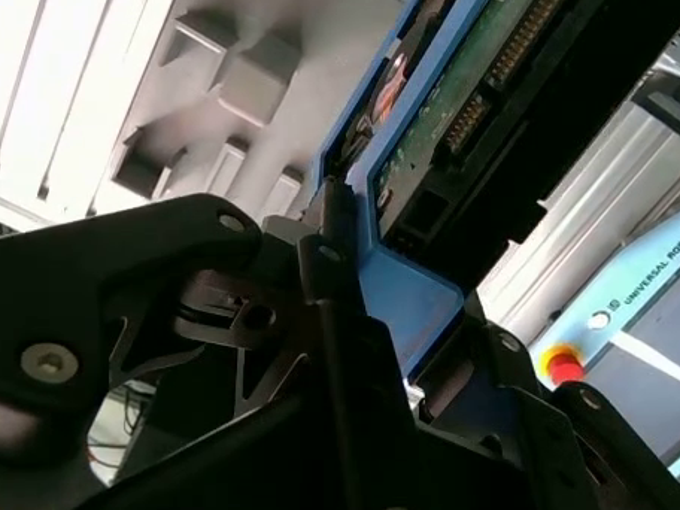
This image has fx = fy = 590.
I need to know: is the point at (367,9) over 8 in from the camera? yes
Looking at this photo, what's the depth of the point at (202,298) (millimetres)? 107 mm
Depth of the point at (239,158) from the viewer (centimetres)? 44.6 cm
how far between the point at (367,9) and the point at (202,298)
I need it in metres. 0.352 m
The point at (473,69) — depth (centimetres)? 13.1 cm
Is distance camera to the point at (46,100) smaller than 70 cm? yes
